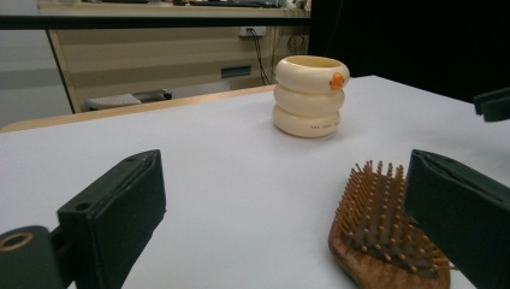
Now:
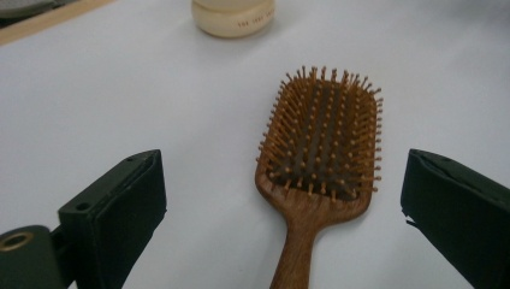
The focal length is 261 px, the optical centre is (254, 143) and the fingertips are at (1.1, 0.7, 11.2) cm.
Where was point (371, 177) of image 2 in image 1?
[447, 260]
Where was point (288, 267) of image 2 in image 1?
out of view
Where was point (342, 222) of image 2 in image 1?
out of view
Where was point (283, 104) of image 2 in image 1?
[355, 185]
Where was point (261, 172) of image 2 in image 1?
[335, 236]
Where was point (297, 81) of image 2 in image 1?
[367, 171]
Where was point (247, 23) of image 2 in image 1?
[318, 127]
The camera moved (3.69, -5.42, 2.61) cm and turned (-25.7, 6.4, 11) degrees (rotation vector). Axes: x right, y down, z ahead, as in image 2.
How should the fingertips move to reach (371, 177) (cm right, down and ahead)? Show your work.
Same point in image 1: (447, 260)
Lens distortion: small
Without the rotation = (447, 260) rotated by (25.7, -6.4, -11) degrees = (401, 102)
Disparity in y = 102 − 177 = -75 px
Pixels from centre = 102 − 143 = -41 px
Depth = (focal length × move down − pixels from centre × move ahead) / disparity = (261 × (-5.42) − (-41) × 2.61) / (-75) = (-1414.62 − (-107.01)) / (-75) = -1307.61 / (-75) = 17.4 cm
Right of the camera = (x − centre x) × depth / focal length = (371 − 254) × 17.4 / 261 = 7.8 cm
Down from the camera = (y − centre y) × depth / focal length = (177 − 143) × 17.4 / 261 = 2.3 cm
From the fingertips = (right, down, depth) − fingertips = (7.8, 2.3, 17.4) − (1.1, 0.7, 11.2) = (6.7, 1.6, 6.2) cm
Between the fingers? no
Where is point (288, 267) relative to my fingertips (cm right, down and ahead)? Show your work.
Same point in image 1: out of view, so can't triangulate
Estimated depth ≈ 14.7 cm
Right of the camera = (x − centre x) × depth / focal length = (288 − 254) × 14.7 / 261 = 1.9 cm
Down from the camera = (y − centre y) × depth / focal length = (267 − 143) × 14.7 / 261 = 7.0 cm
From the fingertips = (right, down, depth) − fingertips = (1.9, 7.0, 14.7) − (1.1, 0.7, 11.2) = (0.8, 6.3, 3.5) cm
Between the fingers? no
